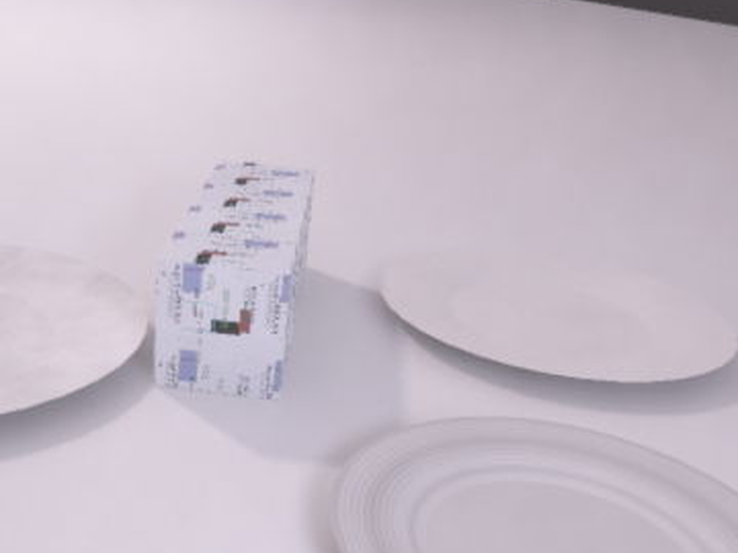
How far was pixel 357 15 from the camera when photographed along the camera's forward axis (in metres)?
2.517

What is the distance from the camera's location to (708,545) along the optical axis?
1.443 ft

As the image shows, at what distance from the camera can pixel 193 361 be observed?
52.3cm

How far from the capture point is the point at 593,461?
1.609 feet

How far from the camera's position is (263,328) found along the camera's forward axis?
516 mm

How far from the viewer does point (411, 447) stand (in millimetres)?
475
